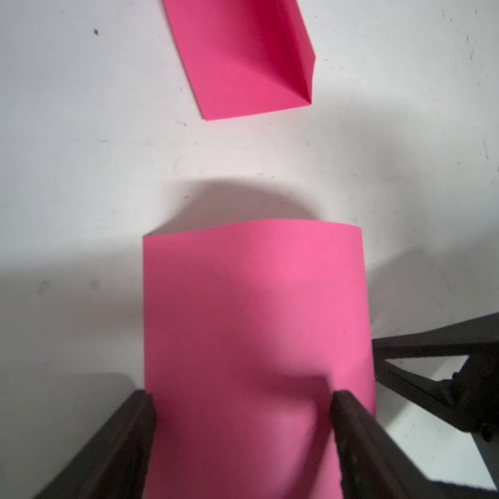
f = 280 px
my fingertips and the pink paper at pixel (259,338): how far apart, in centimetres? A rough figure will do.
3 cm
